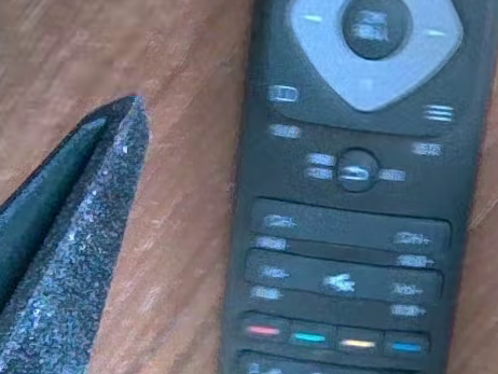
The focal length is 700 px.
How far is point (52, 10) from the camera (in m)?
0.16
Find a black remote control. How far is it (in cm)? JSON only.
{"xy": [368, 106], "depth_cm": 14.1}
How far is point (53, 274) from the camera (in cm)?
8.5
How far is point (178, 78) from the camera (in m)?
0.16
